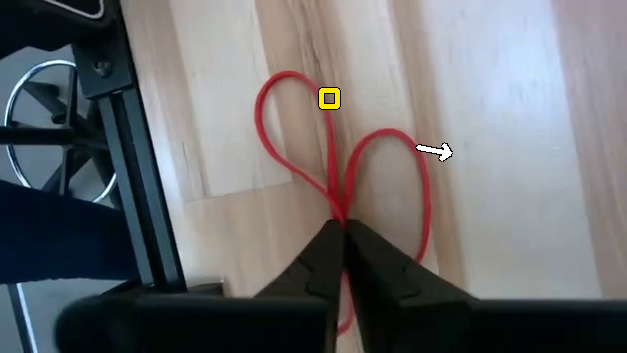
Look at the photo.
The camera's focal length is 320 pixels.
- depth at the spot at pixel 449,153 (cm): 8.9
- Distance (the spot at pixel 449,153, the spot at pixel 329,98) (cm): 3.8
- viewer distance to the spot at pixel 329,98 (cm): 9.5
